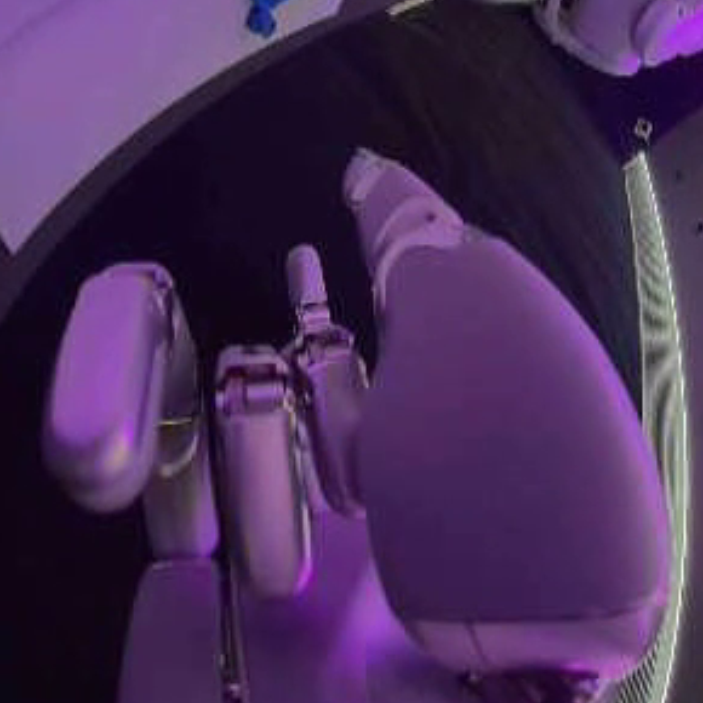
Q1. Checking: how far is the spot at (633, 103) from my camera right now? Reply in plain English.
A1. Close to 163.4 cm.

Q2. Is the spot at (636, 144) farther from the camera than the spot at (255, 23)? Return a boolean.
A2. true

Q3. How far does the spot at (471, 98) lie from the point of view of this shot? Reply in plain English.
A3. About 109.0 cm from the camera.

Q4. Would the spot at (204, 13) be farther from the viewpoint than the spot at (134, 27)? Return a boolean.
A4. true

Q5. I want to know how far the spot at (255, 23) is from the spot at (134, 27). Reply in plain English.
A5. My estimate is 11.4 cm.

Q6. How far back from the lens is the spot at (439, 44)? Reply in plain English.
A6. 108.6 cm or so.

